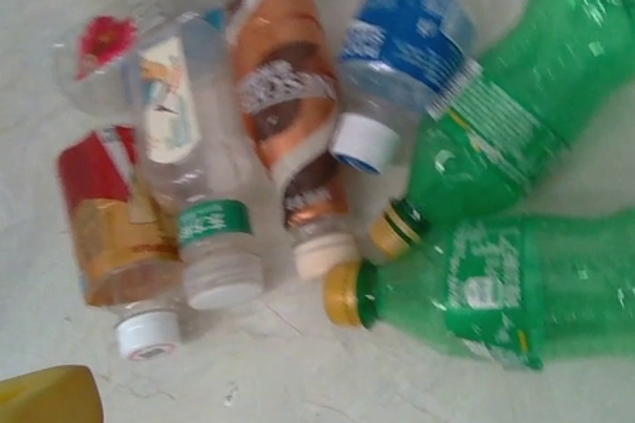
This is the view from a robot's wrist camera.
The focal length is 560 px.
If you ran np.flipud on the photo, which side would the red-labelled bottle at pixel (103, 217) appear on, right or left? left
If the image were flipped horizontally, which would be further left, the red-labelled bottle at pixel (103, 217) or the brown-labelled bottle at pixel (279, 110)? the brown-labelled bottle
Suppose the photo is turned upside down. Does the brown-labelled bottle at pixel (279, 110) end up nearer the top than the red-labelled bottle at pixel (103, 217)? no
